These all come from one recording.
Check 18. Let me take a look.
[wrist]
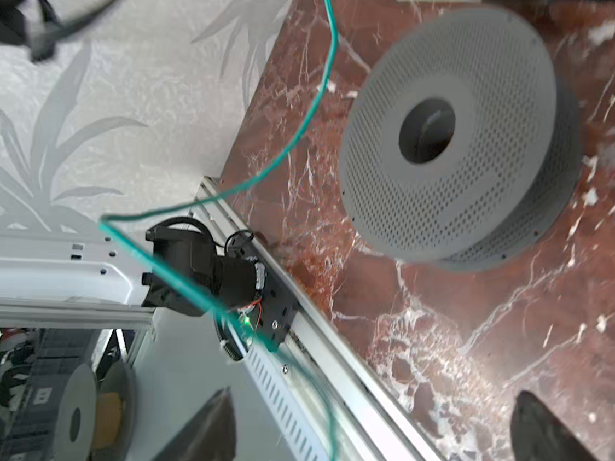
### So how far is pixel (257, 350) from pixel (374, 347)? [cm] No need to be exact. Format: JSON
{"estimate_cm": 20}

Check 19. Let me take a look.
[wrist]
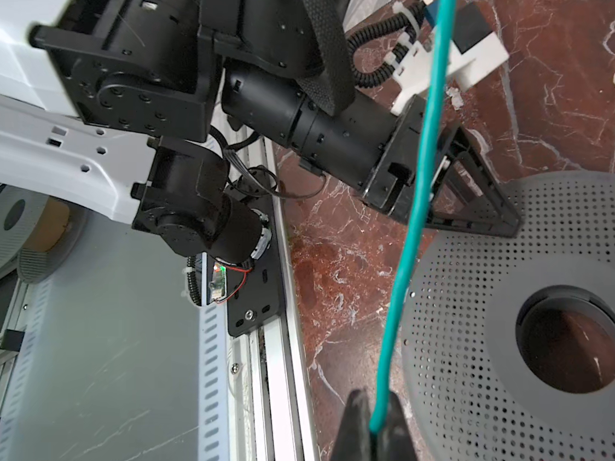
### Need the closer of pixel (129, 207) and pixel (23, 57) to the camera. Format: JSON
{"estimate": "pixel (23, 57)"}

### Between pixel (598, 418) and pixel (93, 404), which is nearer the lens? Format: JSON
{"estimate": "pixel (598, 418)"}

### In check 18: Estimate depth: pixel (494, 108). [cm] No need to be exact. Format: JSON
{"estimate_cm": 24}

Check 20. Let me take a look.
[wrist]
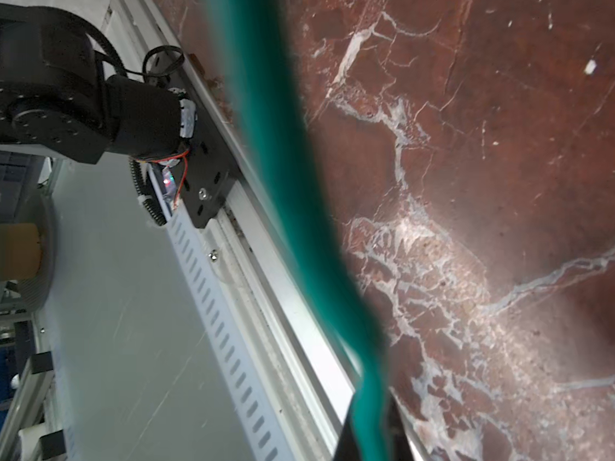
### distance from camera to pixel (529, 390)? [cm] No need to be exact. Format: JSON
{"estimate_cm": 16}

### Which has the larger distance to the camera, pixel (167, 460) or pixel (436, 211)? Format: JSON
{"estimate": "pixel (167, 460)"}

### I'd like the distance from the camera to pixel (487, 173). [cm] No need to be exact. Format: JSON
{"estimate_cm": 17}

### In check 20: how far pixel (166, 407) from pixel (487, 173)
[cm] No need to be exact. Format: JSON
{"estimate_cm": 36}

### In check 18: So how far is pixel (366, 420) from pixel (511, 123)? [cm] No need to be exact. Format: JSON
{"estimate_cm": 28}

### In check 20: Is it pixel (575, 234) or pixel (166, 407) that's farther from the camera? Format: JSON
{"estimate": "pixel (166, 407)"}

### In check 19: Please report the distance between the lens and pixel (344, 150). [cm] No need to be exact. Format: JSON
{"estimate_cm": 23}

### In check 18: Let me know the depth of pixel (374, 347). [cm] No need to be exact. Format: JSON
{"estimate_cm": 37}

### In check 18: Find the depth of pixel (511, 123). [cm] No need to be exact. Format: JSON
{"estimate_cm": 23}

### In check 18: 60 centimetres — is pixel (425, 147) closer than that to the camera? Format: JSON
{"estimate": true}

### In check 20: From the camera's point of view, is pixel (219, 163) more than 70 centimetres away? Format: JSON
{"estimate": false}

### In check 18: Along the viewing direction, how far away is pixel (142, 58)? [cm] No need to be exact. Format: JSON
{"estimate_cm": 66}

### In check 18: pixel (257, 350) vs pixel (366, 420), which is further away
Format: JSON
{"estimate": "pixel (257, 350)"}

